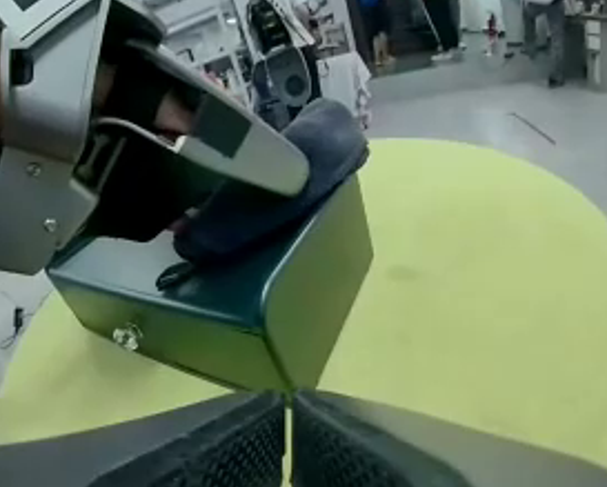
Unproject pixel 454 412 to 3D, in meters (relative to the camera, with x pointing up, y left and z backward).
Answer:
(-0.090, -0.080, -0.161)

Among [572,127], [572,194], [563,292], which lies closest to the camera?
[563,292]

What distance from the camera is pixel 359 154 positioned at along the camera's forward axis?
0.204 meters

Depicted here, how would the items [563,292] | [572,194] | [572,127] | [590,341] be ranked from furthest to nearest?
[572,127]
[572,194]
[563,292]
[590,341]

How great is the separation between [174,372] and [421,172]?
342 mm

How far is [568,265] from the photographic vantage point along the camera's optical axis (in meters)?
0.214

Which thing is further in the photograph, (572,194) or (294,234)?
(572,194)

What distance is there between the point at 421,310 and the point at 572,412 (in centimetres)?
11.3

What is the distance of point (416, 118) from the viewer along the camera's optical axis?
2.870 metres

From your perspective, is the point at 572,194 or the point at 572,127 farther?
the point at 572,127

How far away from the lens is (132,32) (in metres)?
0.106

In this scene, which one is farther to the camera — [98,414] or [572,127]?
[572,127]

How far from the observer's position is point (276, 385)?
0.176m

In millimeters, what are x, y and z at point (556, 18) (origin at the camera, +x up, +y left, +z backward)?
(2145, -2490, -2443)

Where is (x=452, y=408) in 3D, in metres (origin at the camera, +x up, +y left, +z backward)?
(-0.088, -0.080, -0.164)

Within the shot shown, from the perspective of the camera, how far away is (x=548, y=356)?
16.7 centimetres

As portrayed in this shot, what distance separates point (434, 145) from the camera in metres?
0.449

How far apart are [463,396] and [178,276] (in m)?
0.176

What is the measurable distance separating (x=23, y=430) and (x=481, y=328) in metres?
0.357

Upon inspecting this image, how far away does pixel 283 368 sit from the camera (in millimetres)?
166

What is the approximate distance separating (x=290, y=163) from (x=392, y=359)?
0.434 ft

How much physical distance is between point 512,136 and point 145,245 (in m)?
2.570

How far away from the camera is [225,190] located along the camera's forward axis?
0.617ft
